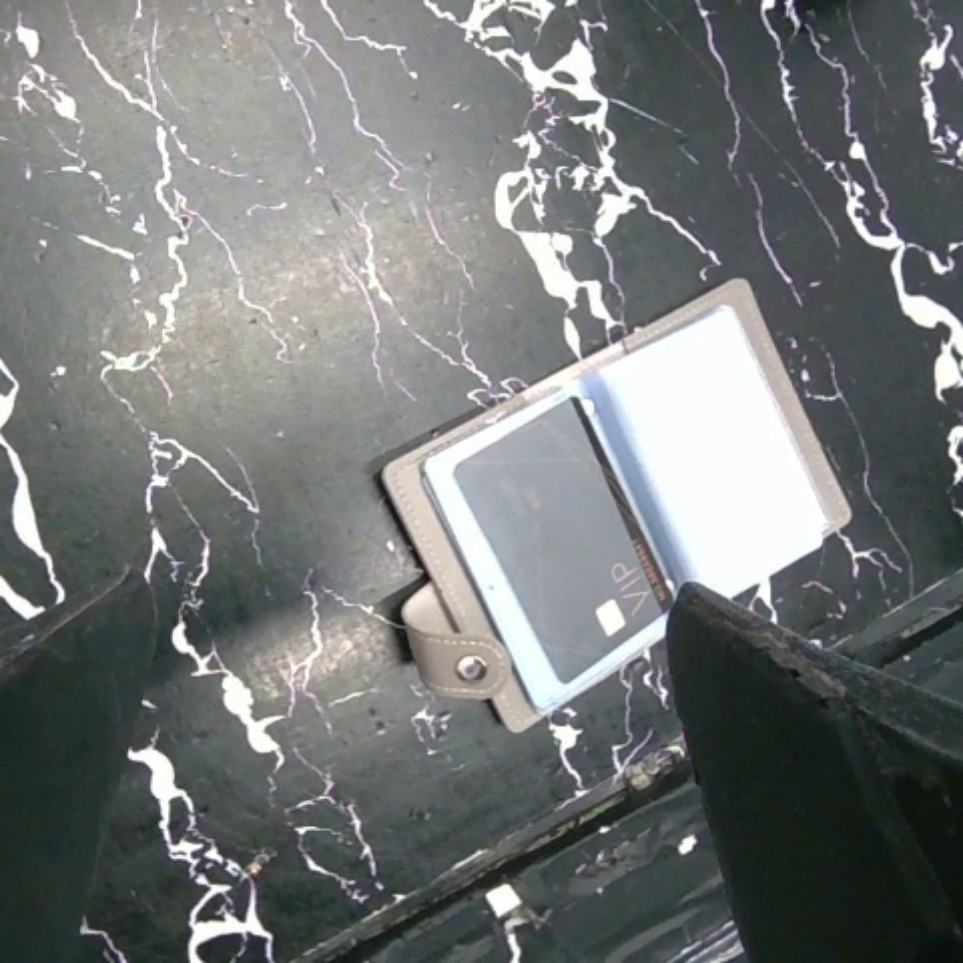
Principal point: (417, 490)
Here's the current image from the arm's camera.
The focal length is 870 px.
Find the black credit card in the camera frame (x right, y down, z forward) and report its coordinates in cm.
(4.0, -0.3, 29.4)
